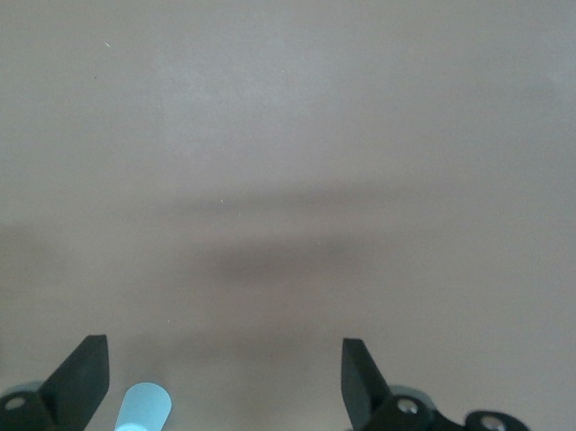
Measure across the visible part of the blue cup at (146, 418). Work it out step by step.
True span ≈ 6.7 cm
Opposite edges: (119, 409), (163, 424)
Span in the image = √((163 − 119)² + (424 − 409)²) = 46 px
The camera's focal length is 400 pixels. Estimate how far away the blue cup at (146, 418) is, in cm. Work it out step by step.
Distance = focal length × true span ÷ span in the image = 400 × 6.7 ÷ 46 = 58.3 cm
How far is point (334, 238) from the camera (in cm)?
58.0
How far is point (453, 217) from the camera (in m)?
0.575
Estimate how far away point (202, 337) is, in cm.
60.6
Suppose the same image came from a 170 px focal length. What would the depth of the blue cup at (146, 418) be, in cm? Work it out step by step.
Distance = focal length × true span ÷ span in the image = 170 × 6.7 ÷ 46 = 24.8 cm
